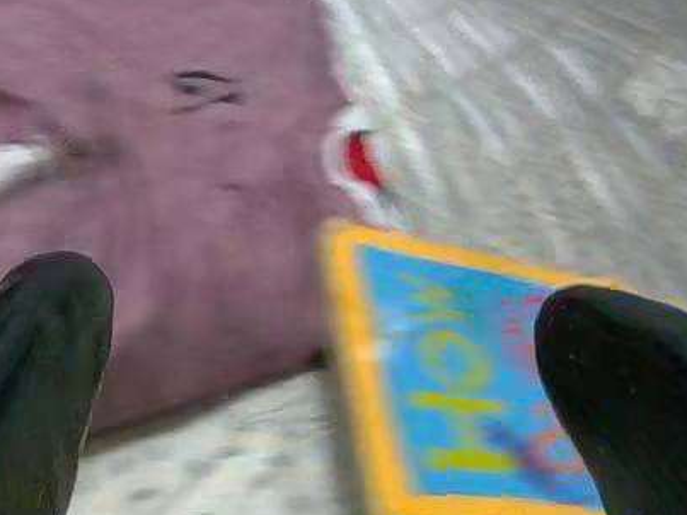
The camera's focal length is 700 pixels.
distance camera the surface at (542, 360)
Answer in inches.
4.1 in
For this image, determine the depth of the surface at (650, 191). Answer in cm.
54.5 cm
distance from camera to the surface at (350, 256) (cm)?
34.0 cm
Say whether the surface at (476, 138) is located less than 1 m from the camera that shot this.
yes
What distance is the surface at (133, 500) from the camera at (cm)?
23.9 cm
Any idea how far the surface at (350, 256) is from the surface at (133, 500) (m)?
0.154 m
